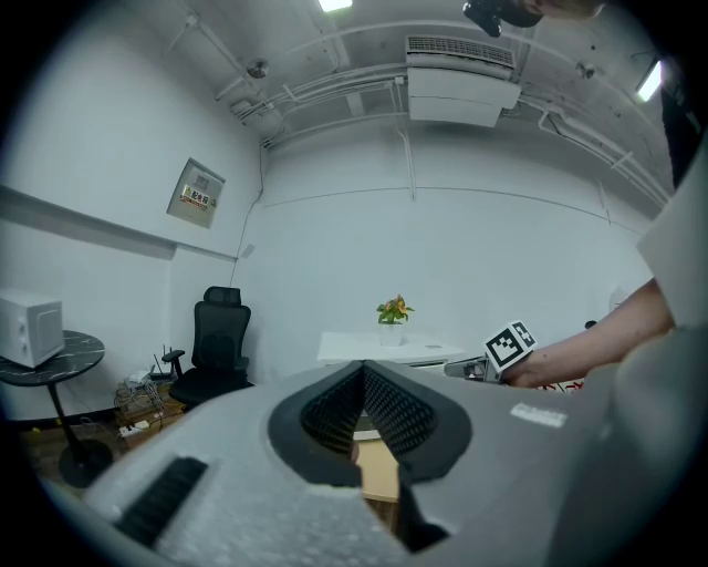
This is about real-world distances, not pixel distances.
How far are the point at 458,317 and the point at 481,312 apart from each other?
18.7 centimetres

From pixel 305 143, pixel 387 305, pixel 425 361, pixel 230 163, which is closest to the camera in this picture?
pixel 425 361

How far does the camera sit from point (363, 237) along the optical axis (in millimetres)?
1352

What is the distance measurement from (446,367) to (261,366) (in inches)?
71.32

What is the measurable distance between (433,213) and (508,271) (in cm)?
75.8

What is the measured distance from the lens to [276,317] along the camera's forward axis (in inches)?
58.39

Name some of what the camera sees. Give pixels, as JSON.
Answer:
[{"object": "oven", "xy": [33, 330]}]

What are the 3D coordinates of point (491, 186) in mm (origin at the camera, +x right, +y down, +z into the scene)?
(1161, -821, 1112)

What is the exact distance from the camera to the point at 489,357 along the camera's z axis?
9.49 inches

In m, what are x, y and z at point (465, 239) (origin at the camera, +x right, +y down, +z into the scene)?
(0.825, -0.317, 1.148)

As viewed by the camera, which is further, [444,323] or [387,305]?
[444,323]

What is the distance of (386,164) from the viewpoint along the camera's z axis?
137.1cm

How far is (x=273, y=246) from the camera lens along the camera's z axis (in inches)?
62.05

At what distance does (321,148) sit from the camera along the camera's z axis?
5.132 ft

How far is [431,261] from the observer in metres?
1.200

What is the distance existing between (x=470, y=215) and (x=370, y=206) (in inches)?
33.10

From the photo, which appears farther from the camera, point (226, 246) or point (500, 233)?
point (226, 246)

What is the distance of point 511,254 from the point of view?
103.5cm
